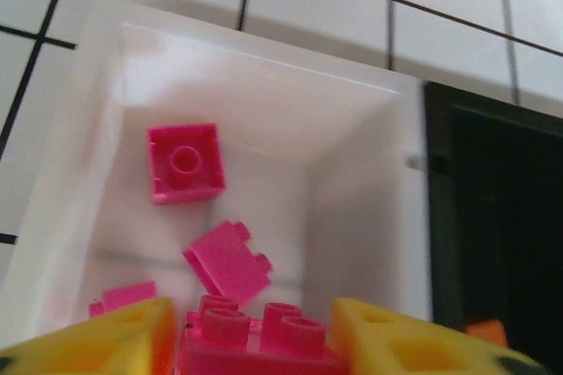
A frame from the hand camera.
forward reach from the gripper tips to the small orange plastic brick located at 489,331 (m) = 0.05
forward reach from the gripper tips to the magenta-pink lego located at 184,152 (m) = 0.09
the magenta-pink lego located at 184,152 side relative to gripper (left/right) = left
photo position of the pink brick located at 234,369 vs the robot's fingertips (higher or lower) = lower
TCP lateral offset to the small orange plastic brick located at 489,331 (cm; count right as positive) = 11
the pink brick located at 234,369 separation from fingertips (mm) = 22
